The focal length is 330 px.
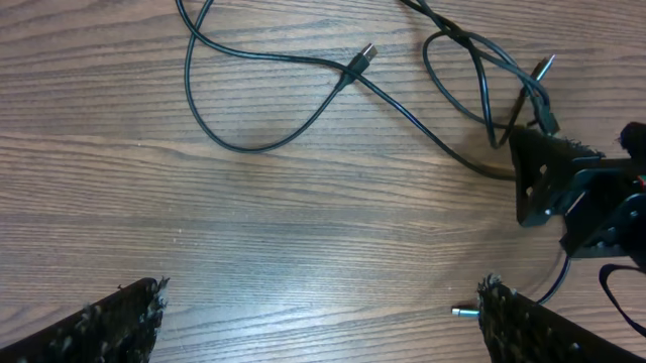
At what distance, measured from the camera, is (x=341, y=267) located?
1.113ft

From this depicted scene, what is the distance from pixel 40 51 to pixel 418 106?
33.6 cm

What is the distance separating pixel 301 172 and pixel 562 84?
0.279 metres

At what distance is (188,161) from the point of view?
11.96 inches

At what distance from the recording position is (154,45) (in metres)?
0.283

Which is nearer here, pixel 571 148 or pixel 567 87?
pixel 571 148

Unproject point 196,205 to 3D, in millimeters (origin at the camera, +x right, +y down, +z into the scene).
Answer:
(-122, 22, 312)

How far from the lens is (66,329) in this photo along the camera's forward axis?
6.3 centimetres

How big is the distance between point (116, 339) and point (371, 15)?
0.305 metres

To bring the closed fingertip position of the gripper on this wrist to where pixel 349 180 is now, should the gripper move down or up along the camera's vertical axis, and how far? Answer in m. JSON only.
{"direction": "up", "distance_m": 0.035}

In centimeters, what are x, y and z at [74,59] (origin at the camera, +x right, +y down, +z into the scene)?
(-21.5, -10.5, 27.9)

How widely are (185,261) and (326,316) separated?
0.155 meters

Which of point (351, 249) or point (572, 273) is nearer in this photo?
point (351, 249)

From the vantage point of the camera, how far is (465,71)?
1.038 ft

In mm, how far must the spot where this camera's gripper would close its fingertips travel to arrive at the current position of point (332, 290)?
261

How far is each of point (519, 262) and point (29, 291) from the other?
50.0cm

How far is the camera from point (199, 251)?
32.0cm

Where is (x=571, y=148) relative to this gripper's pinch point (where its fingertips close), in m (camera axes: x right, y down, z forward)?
(0.161, -0.055, 0.115)

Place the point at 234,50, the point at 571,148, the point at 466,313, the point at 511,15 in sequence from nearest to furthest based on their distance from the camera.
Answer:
1. the point at 571,148
2. the point at 234,50
3. the point at 511,15
4. the point at 466,313

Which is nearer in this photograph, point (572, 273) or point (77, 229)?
point (77, 229)

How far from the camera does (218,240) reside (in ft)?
1.051

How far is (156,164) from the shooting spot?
30.1cm

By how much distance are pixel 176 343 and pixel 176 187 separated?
0.165 metres

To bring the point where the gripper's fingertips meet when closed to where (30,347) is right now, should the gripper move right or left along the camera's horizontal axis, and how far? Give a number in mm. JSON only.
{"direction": "left", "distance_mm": 51}

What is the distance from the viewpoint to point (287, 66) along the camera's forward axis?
29.8cm

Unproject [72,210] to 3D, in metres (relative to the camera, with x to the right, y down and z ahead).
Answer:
(-0.233, 0.026, 0.301)

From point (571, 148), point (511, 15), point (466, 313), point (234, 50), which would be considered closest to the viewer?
point (571, 148)
